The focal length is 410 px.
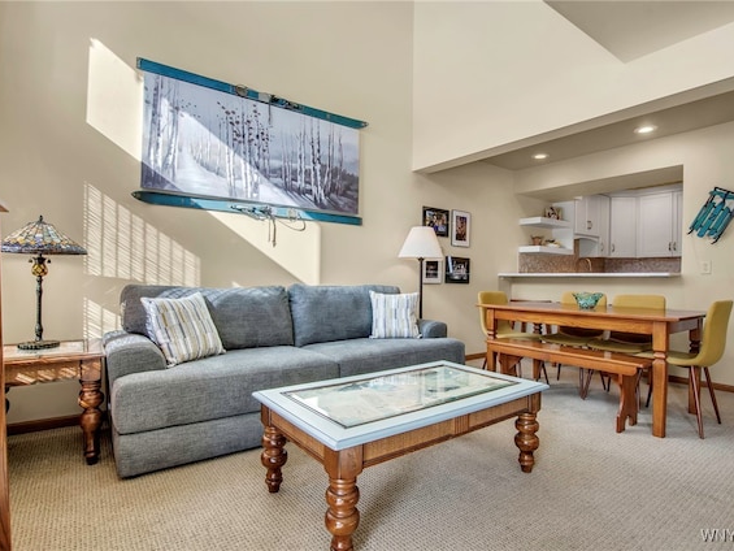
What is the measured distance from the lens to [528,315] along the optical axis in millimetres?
3214

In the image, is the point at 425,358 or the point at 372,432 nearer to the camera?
the point at 372,432

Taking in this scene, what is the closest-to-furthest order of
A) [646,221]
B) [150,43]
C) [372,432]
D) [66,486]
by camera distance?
[372,432] < [66,486] < [150,43] < [646,221]

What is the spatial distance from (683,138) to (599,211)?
1845 millimetres

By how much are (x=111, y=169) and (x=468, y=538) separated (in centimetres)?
294

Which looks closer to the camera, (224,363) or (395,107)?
(224,363)

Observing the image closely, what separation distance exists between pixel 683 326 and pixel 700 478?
43.8 inches

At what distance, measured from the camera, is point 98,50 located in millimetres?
2687

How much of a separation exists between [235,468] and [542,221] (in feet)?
15.4

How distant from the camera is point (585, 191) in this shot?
5325 millimetres

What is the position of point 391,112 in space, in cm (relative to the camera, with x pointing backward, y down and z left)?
(-417, -165, -25)

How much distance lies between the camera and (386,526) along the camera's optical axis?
1586 millimetres

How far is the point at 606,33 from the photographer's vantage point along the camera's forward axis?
7.93ft

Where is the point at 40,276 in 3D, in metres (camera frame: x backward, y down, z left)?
(-2.23, 0.00, 1.78)

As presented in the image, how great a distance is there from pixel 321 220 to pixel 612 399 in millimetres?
2811

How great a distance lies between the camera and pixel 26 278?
249 cm

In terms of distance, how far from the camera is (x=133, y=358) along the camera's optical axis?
205 cm

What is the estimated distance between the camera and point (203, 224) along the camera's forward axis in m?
3.09

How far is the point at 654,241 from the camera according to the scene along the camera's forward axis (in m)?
5.44

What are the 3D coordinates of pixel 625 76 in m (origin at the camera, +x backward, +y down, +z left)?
(-2.70, -1.30, -1.68)

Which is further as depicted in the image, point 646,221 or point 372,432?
point 646,221

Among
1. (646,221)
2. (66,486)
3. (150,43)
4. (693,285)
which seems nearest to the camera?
(66,486)

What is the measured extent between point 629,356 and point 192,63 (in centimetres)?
370
